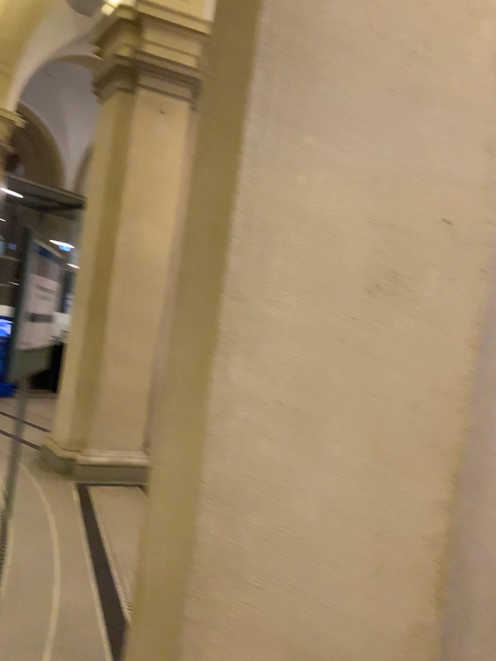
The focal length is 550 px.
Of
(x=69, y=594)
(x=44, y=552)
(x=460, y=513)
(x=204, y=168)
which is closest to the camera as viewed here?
(x=460, y=513)

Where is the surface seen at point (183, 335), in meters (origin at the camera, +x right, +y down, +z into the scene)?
(-0.17, 0.02, 1.43)

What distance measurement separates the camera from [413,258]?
115cm

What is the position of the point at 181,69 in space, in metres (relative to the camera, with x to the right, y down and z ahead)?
(-0.18, -0.68, 1.46)

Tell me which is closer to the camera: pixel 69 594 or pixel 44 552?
pixel 69 594

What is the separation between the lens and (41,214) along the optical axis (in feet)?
4.73

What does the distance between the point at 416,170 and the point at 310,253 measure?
0.28 metres

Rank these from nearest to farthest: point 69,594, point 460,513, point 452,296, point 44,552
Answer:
point 452,296, point 460,513, point 69,594, point 44,552

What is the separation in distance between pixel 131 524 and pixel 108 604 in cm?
119

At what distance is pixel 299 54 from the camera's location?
3.93 ft

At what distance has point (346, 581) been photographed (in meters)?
1.15

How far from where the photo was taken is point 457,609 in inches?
50.4

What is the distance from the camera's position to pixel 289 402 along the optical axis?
117cm

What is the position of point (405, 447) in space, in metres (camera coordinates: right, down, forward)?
(0.32, 0.24, 1.14)

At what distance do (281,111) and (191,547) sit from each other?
38.2 inches

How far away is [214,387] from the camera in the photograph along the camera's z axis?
1.20 metres

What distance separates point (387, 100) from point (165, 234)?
0.93 metres

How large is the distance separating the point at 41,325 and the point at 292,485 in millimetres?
897

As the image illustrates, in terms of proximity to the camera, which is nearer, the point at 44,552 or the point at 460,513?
the point at 460,513

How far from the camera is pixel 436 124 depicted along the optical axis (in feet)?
3.77

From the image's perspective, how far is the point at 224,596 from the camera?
1.18 metres

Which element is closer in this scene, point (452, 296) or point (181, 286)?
point (452, 296)

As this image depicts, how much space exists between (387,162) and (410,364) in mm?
426
